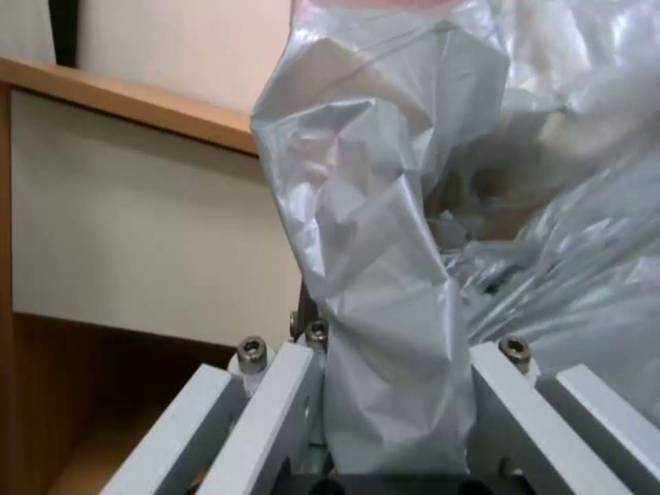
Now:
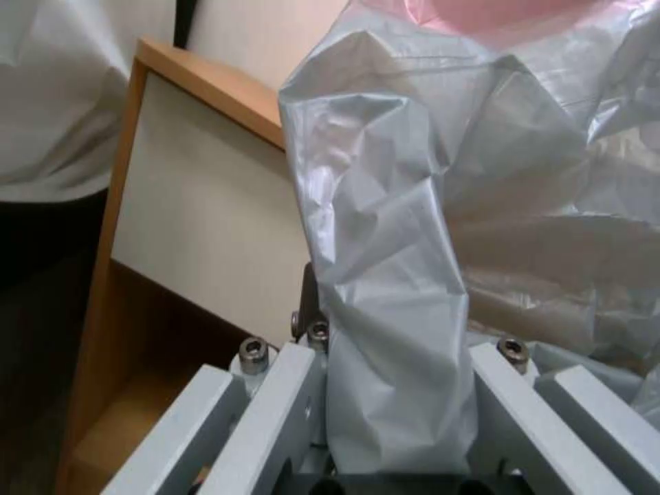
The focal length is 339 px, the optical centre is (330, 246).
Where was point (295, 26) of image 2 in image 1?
[191, 21]
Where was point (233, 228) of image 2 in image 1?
[146, 232]
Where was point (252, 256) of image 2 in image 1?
[174, 254]
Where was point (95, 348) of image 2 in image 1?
[19, 419]
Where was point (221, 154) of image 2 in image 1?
[115, 156]
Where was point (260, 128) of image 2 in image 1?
[148, 113]
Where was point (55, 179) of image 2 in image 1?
out of view
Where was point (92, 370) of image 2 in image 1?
[23, 445]
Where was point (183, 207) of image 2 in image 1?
[86, 227]
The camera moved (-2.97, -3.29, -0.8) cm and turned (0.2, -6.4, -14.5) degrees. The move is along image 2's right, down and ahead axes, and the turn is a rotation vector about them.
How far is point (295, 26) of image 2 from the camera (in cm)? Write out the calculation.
Match in image 1: (191, 21)
Lens distortion: small, but non-square pixels can throw off triangulation
Estimated depth ≈ 58.1 cm
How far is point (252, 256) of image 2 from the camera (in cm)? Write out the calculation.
Match in image 1: (174, 254)
Lens distortion: small
With the camera's turn undone = (174, 254) rotated by (-0.2, 6.4, 14.5) degrees = (220, 222)
Shift in y = 222 - 256 = -34 px
Pixels from centre = 222 - 246 = -24 px
Depth = (focal length * move down - pixels from centre * move ahead) / shift = (339 * (-3.29) - (-24) * (-0.8)) / (-34) = (-1115.31 - 19.2) / (-34) = -1134.51 / (-34) = 33.4 cm
